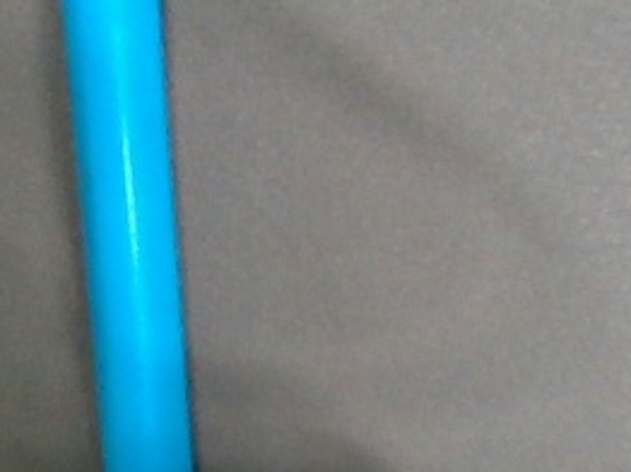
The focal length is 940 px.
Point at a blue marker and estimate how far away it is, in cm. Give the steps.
Pixel: (111, 6)
Edges: (92, 334), (183, 327)
Apparent span = sqrt((183 - 92)**2 + (334 - 327)**2) = 91 px
True span ~ 1.5 cm
Depth = focal length * true span / apparent span = 940 * 1.5 / 91 = 15.5 cm
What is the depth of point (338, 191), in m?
0.162
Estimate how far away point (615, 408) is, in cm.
16.6
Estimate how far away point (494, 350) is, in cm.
16.5
